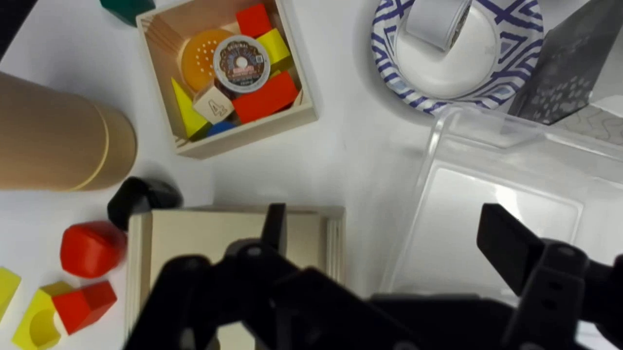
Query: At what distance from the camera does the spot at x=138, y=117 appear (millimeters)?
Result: roughly 387mm
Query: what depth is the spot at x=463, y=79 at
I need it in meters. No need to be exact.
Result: roughly 0.35m
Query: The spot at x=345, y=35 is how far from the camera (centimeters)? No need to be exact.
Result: roughly 37cm
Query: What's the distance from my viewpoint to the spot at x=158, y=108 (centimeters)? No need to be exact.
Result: roughly 39cm
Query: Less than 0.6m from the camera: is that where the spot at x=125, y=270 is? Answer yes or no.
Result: yes
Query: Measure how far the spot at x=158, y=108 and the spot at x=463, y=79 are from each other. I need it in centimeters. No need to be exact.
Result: roughly 32cm
